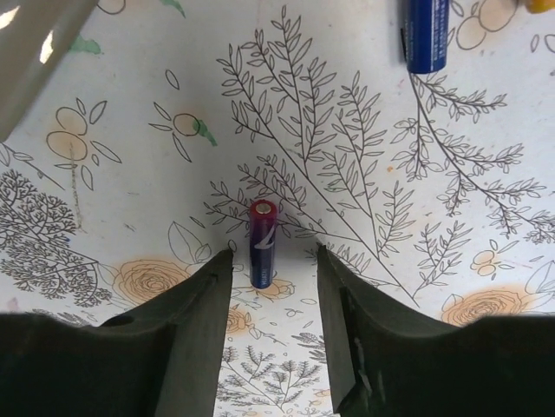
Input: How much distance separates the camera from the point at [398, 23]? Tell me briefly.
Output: Roughly 0.091 metres.
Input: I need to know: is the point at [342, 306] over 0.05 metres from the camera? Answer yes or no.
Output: yes
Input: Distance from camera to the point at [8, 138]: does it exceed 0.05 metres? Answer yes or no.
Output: yes
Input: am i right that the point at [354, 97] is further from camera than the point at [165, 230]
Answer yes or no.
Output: no
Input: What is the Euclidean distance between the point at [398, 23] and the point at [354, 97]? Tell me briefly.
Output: The distance is about 0.023 metres.
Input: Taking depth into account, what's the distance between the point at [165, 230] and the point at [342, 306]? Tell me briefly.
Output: It's about 0.082 metres.
